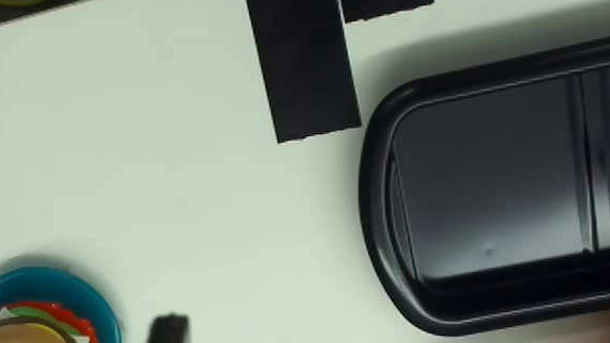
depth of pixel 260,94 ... 457 mm
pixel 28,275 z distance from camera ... 482 mm
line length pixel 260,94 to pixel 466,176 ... 129 mm
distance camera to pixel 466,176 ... 463 mm
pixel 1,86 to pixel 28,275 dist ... 119 mm
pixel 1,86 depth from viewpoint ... 458 mm
